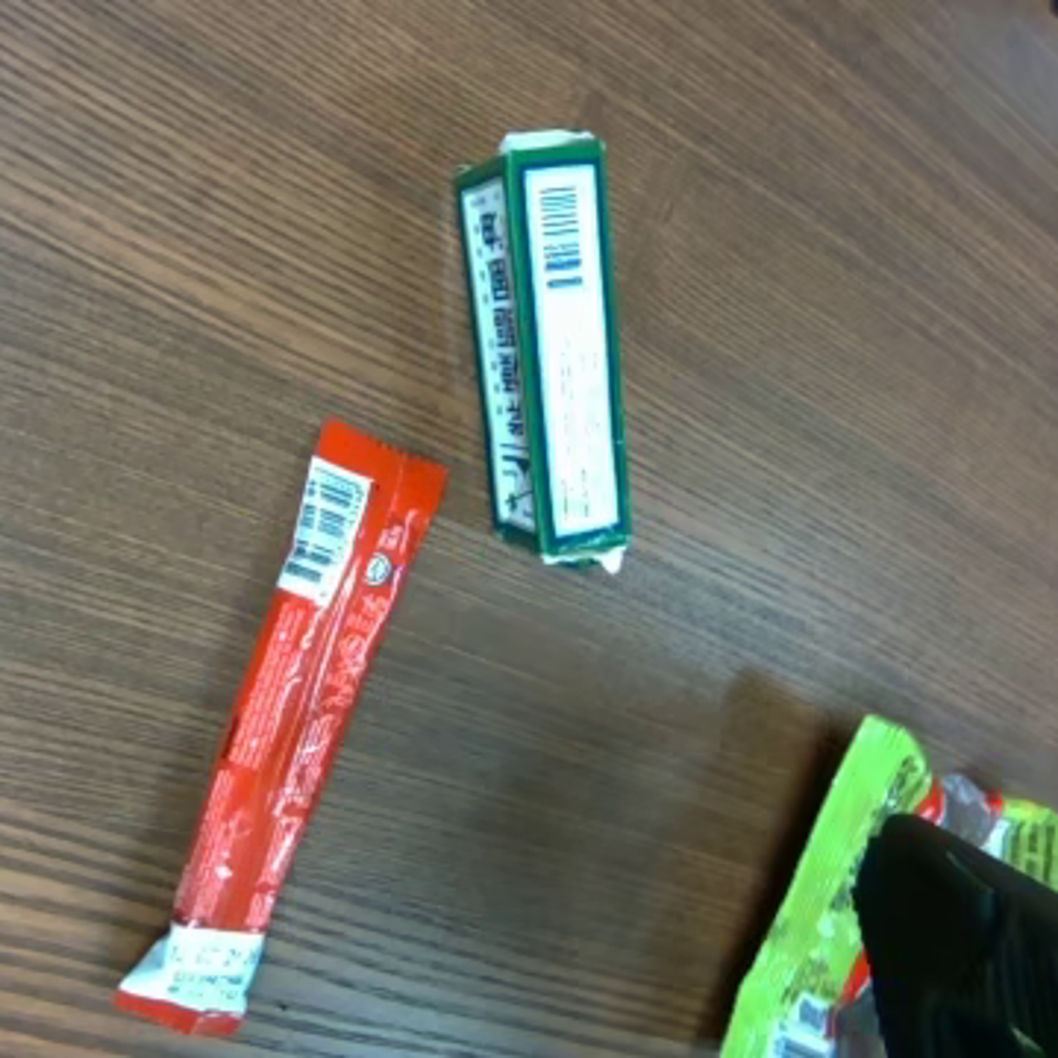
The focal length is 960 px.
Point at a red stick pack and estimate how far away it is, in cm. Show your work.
Position in the image: (374, 486)
Opposite edges: (233, 717), (333, 753)
Size in pixels = √((333 - 233)² + (753 - 717)²) = 106 px
Physical size ≈ 2.7 cm
Depth = focal length · physical size / size in pixels = 960 · 2.7 / 106 = 24.5 cm
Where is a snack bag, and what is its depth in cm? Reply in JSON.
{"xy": [806, 1000], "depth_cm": 31.1}
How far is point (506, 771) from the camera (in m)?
0.27
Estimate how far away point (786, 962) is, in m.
0.31
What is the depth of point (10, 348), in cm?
20.6
